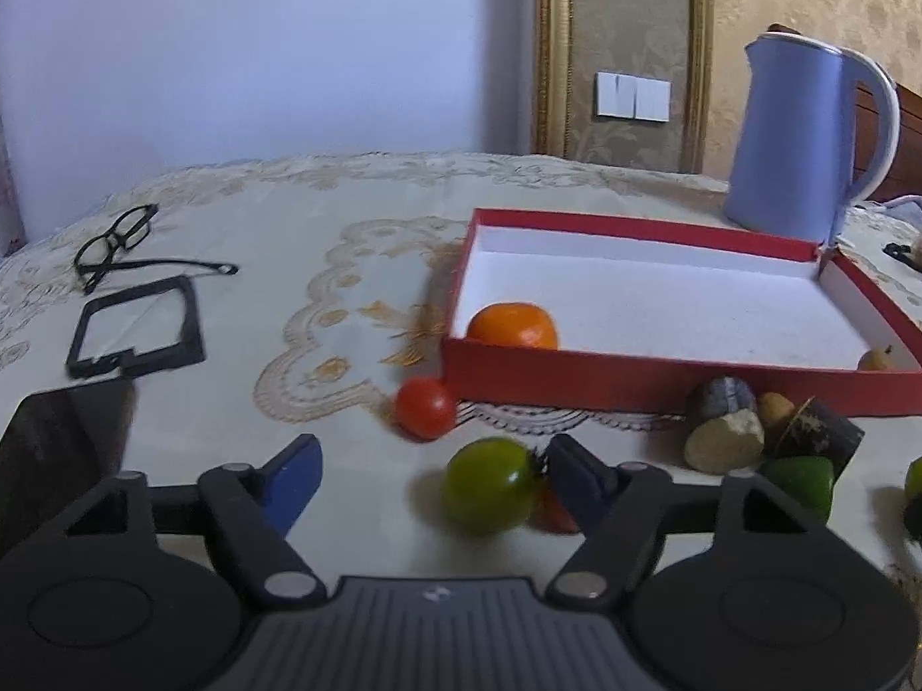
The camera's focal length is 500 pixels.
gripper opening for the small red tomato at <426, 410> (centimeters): 2.6
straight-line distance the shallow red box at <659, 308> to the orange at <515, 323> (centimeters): 13.7
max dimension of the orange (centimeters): 4.1
